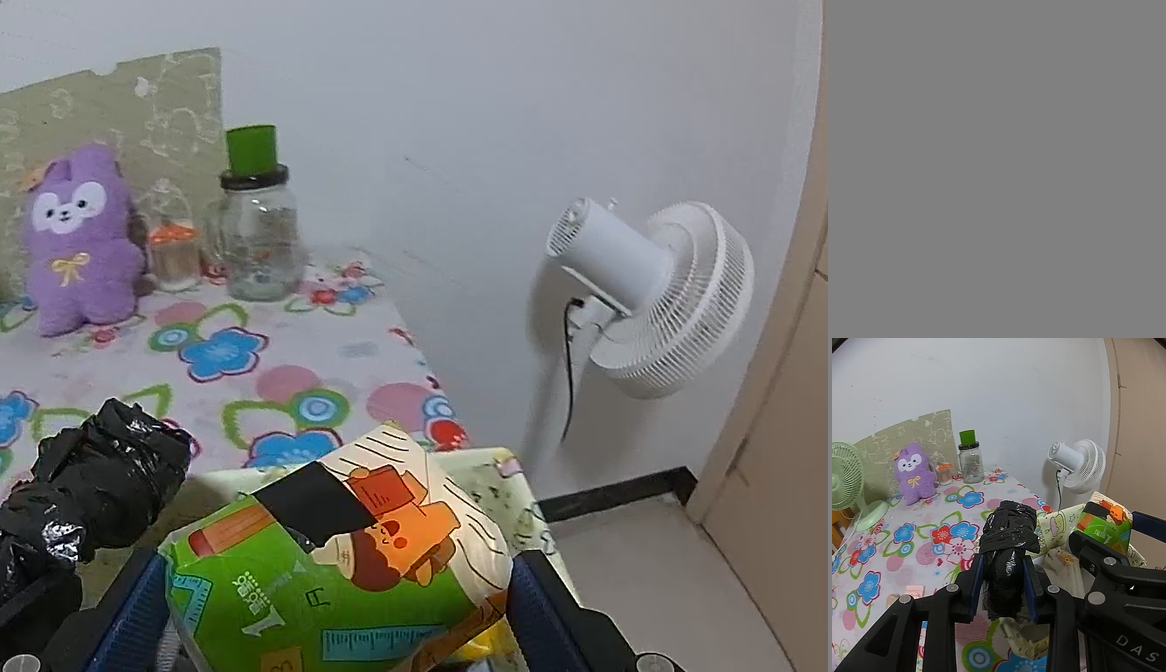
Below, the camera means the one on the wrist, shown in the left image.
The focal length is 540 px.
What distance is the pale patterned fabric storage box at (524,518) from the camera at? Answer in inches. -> 8.2 in.
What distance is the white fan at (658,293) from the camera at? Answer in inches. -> 25.6 in.
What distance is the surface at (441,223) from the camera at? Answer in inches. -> 29.4 in.
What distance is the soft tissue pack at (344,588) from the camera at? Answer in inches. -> 3.9 in.
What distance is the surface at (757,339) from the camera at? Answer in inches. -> 41.0 in.
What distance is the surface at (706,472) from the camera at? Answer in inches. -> 47.5 in.
